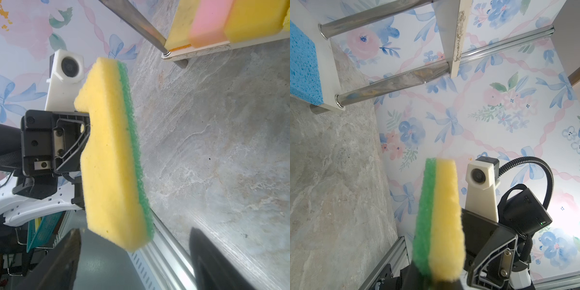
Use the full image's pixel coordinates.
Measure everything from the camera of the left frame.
What move in the plane perpendicular to the gripper's axis makes the tool tip face the sponge @ column 111, row 150 head-on (m)? Answer in a sentence. Move the gripper 0.015 metres to the left and 0.035 metres up.
How far must the jaws travel forward to reach the level of the sponge @ column 111, row 150 (m)? Tell me briefly. 0.036 metres ahead.
